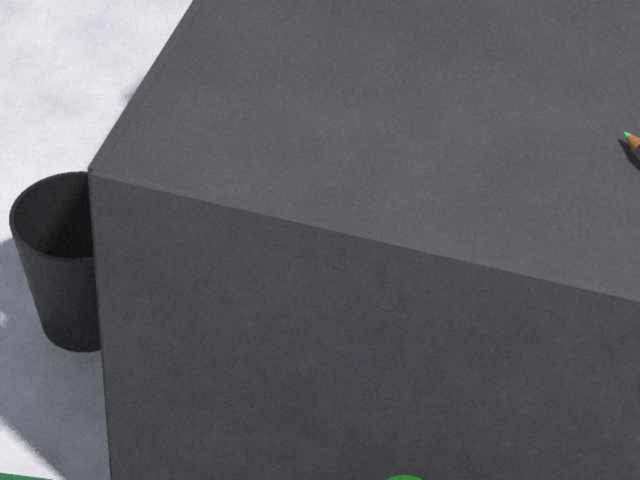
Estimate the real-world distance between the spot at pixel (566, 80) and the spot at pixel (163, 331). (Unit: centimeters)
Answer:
24.0
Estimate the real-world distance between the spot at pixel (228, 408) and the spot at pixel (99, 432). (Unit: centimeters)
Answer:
18.9
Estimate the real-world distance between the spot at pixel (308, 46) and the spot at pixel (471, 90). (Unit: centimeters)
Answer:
8.7
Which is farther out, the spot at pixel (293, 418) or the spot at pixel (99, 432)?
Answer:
spot at pixel (99, 432)
